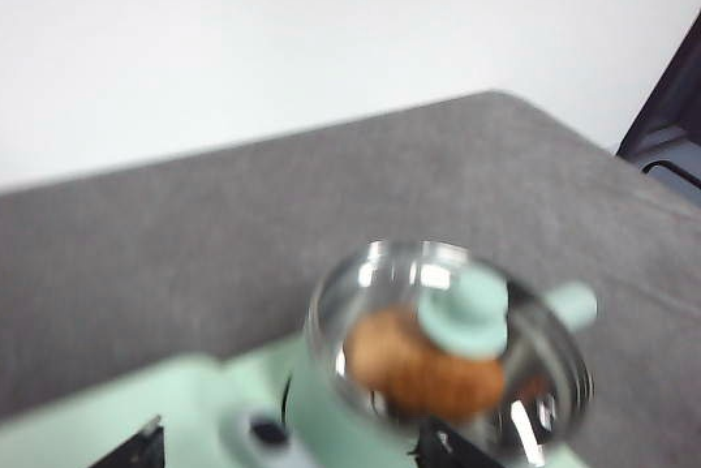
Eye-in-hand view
Question: How much more must the gripper move forward for its fingers to be level with the potato near (422, 365)? Answer in a sentence.
Answer: Ignoring sideways offset, the potato near (422, 365) is ahead of the fingertips along the gripper's pointing direction by 0.191 metres.

Question: The potato near (422, 365), left of the hand or right of it? Answer in a sentence.
Answer: Aligning the TCP with the potato near (422, 365) requires a shift to the right.

